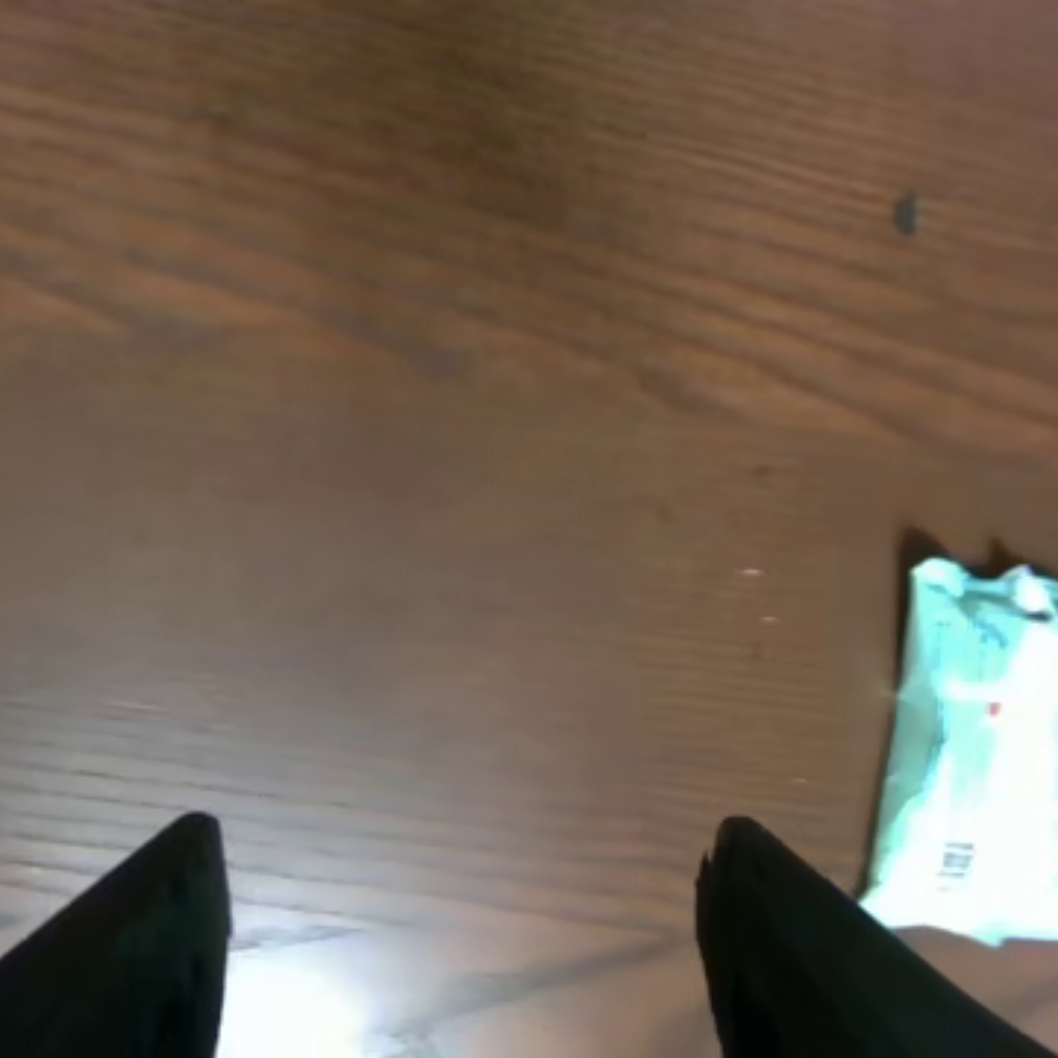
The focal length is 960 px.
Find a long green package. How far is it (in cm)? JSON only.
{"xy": [1015, 636], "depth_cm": 32.2}
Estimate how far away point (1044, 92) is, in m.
0.35
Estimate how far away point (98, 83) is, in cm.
29.5
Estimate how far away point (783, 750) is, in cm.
33.5
